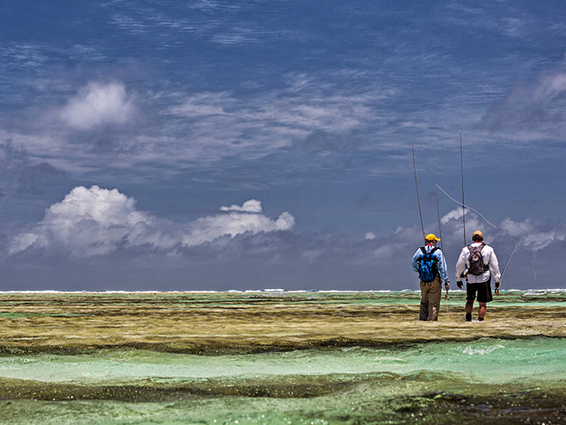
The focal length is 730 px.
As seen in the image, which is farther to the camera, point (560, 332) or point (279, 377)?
point (560, 332)

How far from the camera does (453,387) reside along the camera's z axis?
333 inches

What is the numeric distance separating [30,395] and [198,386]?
195cm

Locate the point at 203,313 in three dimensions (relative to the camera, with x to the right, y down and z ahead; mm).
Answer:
(-2979, 3779, 27043)

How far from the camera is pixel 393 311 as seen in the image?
2782cm

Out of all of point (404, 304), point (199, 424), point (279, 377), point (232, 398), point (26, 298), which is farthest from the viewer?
point (26, 298)

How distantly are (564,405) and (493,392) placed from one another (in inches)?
37.2

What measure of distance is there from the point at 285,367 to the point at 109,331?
654 centimetres

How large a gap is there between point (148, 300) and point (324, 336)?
1794 inches

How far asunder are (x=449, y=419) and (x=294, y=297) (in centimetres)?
5881

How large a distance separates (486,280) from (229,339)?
656 centimetres

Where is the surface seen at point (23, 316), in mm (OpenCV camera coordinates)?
(-9100, 3663, 24851)

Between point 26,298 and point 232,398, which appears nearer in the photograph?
point 232,398

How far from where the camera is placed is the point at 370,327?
15419mm

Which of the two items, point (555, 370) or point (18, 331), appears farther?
point (18, 331)

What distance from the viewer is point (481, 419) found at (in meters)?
6.64

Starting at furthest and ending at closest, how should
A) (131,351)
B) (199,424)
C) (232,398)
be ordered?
1. (131,351)
2. (232,398)
3. (199,424)

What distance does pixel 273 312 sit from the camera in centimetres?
2812

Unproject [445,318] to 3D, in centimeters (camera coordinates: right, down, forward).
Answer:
(427, 281, 1954)

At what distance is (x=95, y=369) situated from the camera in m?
10.3

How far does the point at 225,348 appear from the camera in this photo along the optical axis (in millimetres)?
12632

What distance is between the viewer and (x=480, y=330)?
14.3 meters

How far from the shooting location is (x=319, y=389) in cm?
839
